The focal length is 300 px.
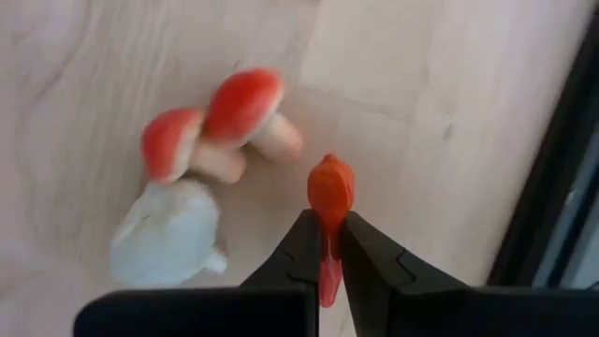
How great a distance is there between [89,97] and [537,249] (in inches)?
7.40

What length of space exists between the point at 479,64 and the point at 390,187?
63 mm

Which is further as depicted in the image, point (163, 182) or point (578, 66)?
point (578, 66)

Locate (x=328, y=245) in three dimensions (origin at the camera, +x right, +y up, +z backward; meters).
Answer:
(0.009, -0.025, -0.099)

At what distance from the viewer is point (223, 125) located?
0.09 meters

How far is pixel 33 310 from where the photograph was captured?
113 mm

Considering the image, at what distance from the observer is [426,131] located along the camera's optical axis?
0.13 m

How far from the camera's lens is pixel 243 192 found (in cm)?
11.8

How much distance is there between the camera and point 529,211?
0.14m

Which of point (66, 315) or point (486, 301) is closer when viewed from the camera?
point (486, 301)

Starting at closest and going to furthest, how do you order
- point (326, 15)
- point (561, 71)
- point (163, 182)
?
point (163, 182), point (326, 15), point (561, 71)

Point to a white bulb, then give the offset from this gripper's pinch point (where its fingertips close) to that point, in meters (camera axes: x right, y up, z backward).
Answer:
[168, 233], offset (-0.049, 0.000, 0.021)

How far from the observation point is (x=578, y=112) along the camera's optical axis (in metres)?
0.13

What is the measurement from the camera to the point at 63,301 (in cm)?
11.4

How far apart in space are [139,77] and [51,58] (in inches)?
1.09

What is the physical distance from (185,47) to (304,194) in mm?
69

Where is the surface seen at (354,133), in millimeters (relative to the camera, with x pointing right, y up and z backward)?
(21, 15, -121)

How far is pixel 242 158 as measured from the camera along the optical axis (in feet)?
0.34
